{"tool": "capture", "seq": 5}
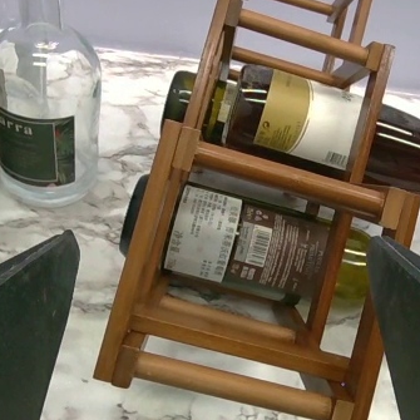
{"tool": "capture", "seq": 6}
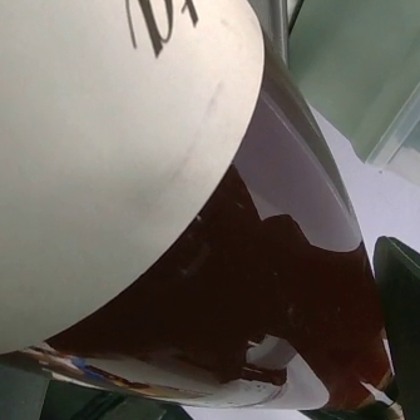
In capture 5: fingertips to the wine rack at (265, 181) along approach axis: 0.07 m.
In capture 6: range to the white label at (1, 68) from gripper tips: 0.11 m.
